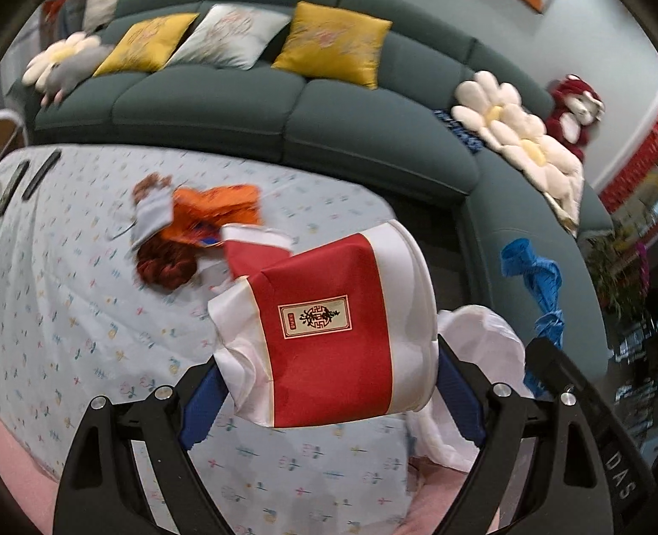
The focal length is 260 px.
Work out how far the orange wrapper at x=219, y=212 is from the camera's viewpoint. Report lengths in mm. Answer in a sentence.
The distance between the lens and the orange wrapper at x=219, y=212 is 321mm.
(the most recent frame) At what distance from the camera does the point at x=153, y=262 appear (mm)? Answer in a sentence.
The camera depth at the point at x=153, y=262 is 271mm.
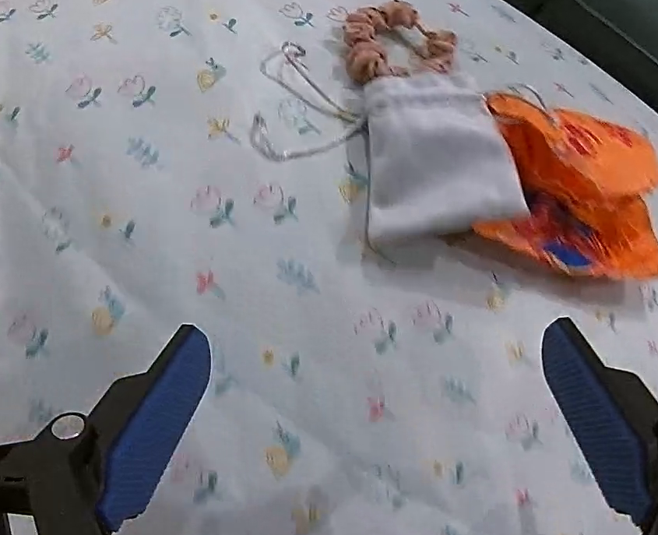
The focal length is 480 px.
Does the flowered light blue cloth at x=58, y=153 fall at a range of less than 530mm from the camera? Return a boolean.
True
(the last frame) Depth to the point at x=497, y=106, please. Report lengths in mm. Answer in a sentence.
Seen from the camera, the point at x=497, y=106 lies at a depth of 240mm.
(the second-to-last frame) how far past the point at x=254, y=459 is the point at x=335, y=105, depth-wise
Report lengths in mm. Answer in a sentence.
The range offset of the point at x=335, y=105 beyond the point at x=254, y=459 is 544mm.
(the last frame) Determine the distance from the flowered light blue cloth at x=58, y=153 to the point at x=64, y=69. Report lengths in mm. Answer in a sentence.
The actual distance between the flowered light blue cloth at x=58, y=153 and the point at x=64, y=69 is close to 54mm.
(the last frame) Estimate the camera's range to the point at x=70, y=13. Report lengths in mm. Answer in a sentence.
The camera is separated from the point at x=70, y=13 by 233mm.
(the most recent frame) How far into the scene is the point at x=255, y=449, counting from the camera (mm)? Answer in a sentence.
The estimated depth of the point at x=255, y=449 from the camera is 205mm.
